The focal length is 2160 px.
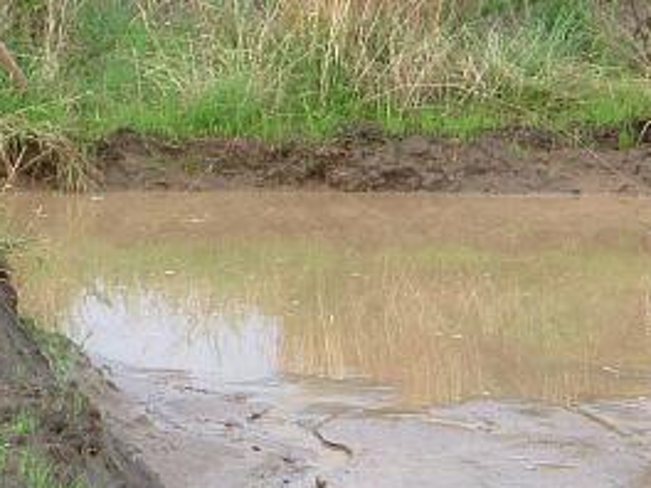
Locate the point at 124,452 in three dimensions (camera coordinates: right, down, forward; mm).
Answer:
(-633, 656, 6879)

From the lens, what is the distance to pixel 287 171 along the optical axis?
40.7ft

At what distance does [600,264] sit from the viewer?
10588 mm

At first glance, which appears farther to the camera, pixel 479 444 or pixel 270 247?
pixel 270 247

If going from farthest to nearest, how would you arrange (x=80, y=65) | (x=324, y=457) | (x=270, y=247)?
(x=80, y=65) > (x=270, y=247) > (x=324, y=457)

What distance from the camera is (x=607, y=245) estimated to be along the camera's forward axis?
11065mm

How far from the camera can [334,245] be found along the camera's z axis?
11.0 metres

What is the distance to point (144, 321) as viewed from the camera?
371 inches

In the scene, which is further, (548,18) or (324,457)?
(548,18)

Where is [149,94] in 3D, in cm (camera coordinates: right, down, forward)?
(-105, -89, 1285)

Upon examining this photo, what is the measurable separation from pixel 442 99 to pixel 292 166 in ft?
3.52

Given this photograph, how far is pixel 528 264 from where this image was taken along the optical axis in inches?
416

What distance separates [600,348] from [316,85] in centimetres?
440

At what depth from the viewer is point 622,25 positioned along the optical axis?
45.6ft

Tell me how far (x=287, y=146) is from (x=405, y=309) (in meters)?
2.98

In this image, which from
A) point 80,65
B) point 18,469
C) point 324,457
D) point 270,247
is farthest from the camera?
point 80,65

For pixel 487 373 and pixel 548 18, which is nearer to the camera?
pixel 487 373

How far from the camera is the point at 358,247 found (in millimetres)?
10958

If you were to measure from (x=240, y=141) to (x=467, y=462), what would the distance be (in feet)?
18.0

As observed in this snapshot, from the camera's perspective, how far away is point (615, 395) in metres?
8.04

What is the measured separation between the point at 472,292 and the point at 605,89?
130 inches

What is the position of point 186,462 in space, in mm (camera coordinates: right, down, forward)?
(-459, 720, 7199)

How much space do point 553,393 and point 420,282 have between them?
215cm
